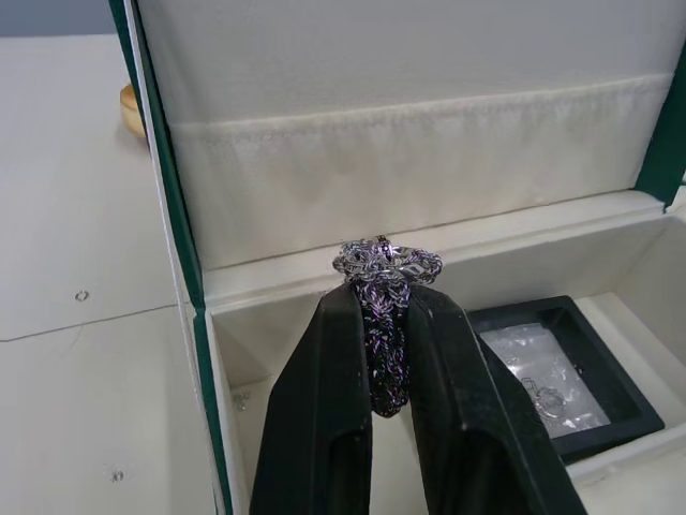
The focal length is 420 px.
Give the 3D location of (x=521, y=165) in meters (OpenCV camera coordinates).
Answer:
(0.079, -0.039, 0.186)

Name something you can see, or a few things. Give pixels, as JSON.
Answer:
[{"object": "chain", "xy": [383, 266]}]

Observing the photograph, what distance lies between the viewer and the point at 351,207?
0.553 ft

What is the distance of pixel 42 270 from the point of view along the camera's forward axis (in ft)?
0.757

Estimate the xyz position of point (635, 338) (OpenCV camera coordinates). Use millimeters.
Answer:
(150, 42, 216)

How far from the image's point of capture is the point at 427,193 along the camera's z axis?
0.581 feet

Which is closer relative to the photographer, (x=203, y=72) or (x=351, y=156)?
(x=203, y=72)

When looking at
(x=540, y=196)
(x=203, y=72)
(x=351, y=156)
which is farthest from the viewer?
(x=540, y=196)

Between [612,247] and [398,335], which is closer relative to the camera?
[398,335]

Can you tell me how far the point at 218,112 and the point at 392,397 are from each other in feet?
0.341

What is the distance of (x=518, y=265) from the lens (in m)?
0.184

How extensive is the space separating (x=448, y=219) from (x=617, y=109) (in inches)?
3.57

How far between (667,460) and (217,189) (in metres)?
0.209

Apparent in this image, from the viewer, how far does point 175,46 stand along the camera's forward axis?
12.5 cm

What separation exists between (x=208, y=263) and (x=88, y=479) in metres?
0.095

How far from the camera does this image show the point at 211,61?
0.130 meters

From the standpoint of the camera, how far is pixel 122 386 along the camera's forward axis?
188 millimetres

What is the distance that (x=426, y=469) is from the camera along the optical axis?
7.2cm
